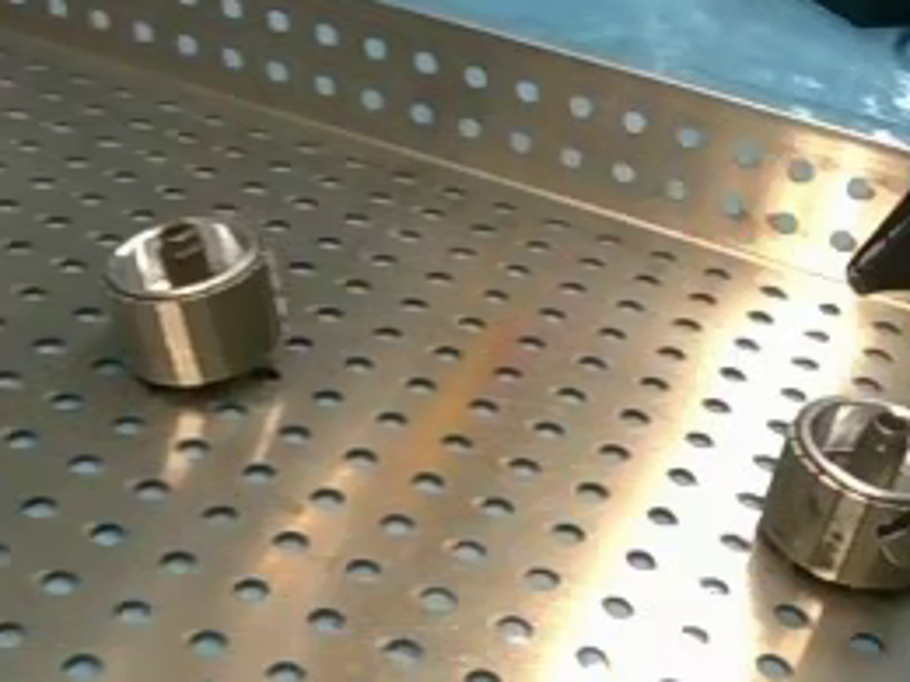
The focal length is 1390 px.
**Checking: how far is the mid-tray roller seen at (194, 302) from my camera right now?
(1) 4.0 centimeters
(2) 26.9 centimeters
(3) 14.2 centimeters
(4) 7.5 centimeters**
(2) 26.9 centimeters

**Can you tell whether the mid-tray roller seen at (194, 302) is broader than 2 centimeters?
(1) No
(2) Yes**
(2) Yes

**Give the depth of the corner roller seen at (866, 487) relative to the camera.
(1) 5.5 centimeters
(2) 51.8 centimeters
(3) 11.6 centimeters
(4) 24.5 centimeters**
(4) 24.5 centimeters

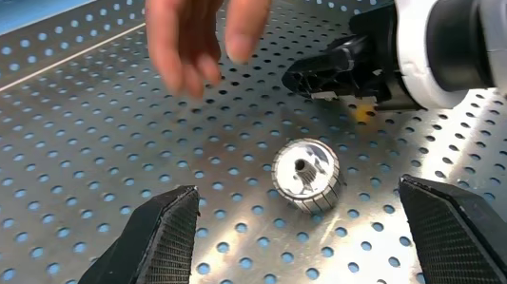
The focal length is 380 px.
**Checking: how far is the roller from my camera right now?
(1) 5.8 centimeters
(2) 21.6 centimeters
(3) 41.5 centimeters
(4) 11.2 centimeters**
(2) 21.6 centimeters

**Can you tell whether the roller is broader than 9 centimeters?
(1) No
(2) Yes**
(1) No

